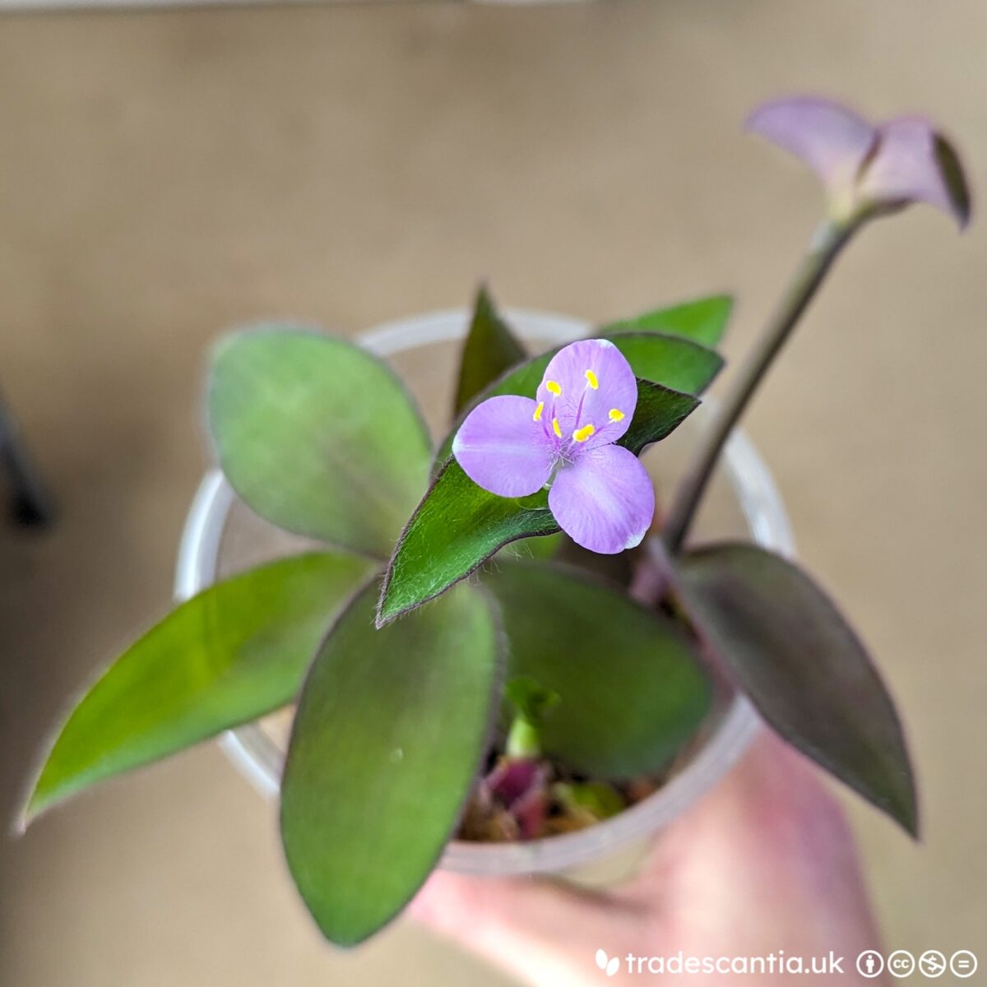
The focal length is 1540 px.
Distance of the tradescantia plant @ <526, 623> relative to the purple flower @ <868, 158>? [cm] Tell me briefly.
About 7 cm, straight-line.
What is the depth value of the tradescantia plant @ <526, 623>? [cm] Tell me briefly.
Estimated at 20 cm.
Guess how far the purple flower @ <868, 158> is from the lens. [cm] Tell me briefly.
Depth: 19 cm.
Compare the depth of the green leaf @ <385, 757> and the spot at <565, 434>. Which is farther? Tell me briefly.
Probably the green leaf @ <385, 757>.
